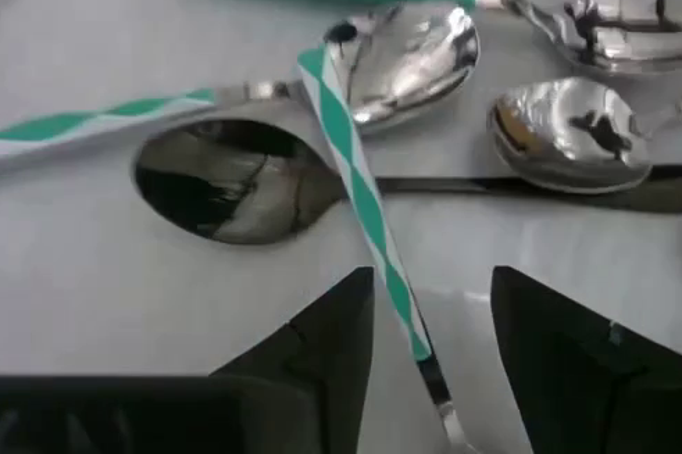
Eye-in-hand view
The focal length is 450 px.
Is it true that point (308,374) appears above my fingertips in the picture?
No.
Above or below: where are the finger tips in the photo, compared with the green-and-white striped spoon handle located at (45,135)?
The finger tips appear below the green-and-white striped spoon handle located at (45,135) in the photo.
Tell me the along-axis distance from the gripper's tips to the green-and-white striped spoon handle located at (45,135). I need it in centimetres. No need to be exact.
4 cm along the approach axis.
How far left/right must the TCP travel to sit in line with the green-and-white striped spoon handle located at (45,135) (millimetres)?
From here, 116 mm to the left.
